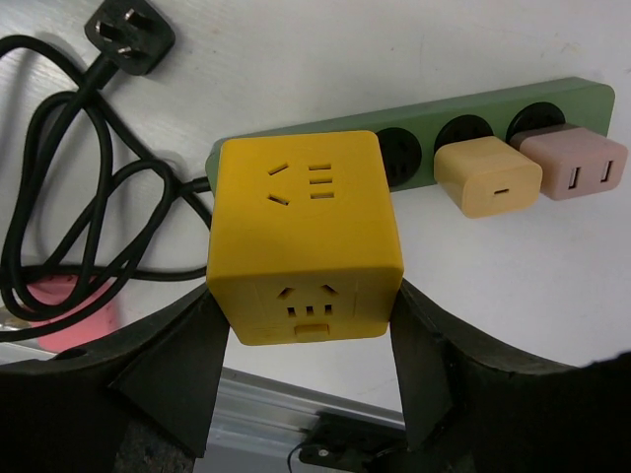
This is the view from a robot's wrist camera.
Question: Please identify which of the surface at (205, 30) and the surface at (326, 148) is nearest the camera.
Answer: The surface at (326, 148)

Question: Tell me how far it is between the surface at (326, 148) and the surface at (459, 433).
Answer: About 98 mm

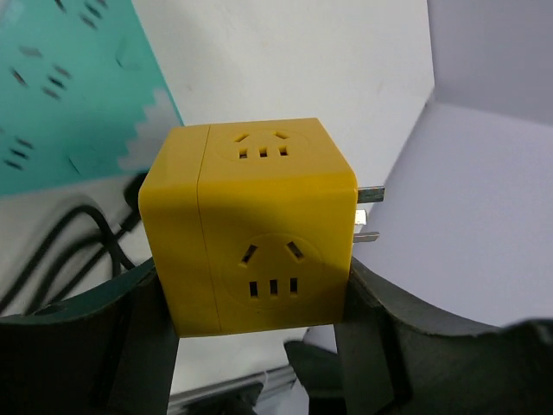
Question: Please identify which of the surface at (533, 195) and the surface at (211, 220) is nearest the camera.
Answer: The surface at (211, 220)

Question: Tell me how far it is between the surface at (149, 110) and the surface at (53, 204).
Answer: About 96 mm

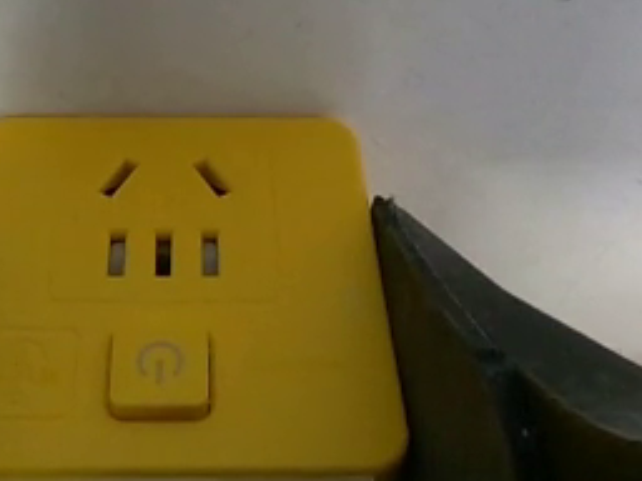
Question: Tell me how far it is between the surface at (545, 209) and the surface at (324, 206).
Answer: About 54 mm

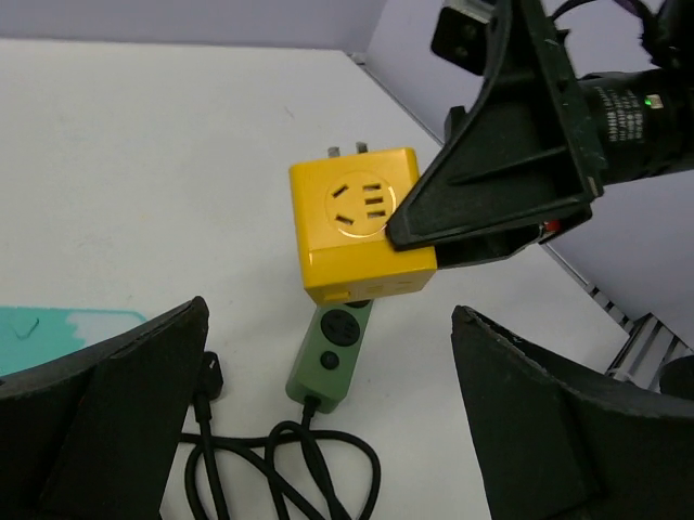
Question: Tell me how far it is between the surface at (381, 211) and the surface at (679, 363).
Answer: About 378 mm

